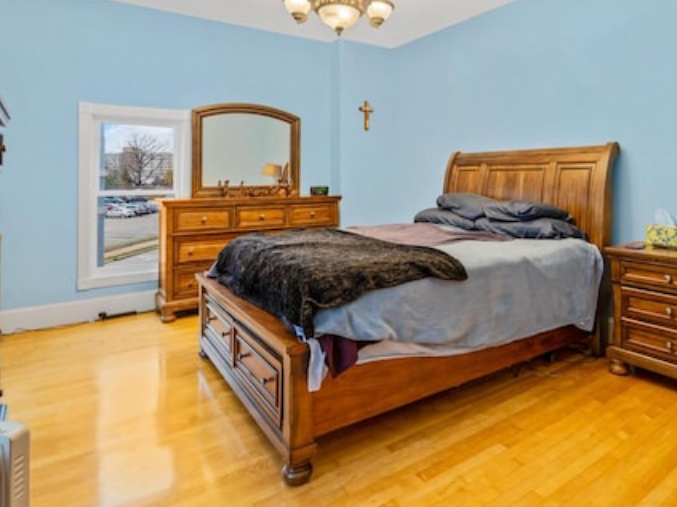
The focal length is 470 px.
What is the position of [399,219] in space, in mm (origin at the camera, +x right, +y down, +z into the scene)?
(718, -393, 5277)

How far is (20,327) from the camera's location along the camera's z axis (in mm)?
3984

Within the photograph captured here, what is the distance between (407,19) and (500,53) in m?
1.00

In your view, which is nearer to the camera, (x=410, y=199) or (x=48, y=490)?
(x=48, y=490)

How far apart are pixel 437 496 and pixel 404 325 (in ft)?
2.18

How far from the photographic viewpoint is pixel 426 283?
7.00 feet

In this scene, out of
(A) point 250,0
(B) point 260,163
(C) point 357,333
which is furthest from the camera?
(B) point 260,163

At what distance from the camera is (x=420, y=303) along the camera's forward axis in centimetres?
212

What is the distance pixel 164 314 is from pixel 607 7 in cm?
419

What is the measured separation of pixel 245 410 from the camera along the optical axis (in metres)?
2.55

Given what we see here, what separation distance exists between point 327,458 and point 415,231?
1.76 m

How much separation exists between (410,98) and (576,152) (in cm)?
225

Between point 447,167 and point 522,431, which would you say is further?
point 447,167

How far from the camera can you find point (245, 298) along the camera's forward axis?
2.56 metres

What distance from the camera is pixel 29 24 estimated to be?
12.5ft

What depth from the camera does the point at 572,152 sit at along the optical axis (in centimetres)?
326

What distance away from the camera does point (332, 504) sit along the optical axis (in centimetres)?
180

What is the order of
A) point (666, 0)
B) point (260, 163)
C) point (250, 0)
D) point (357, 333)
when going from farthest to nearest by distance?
point (260, 163) > point (250, 0) > point (666, 0) > point (357, 333)

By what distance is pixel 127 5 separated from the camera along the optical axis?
4115mm

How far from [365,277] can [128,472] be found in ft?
4.05

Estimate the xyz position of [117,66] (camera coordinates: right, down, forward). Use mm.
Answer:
(-1855, -1612, 4148)

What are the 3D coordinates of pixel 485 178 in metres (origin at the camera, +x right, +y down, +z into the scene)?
(1.30, -0.66, 3.91)

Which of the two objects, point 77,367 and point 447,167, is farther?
point 447,167
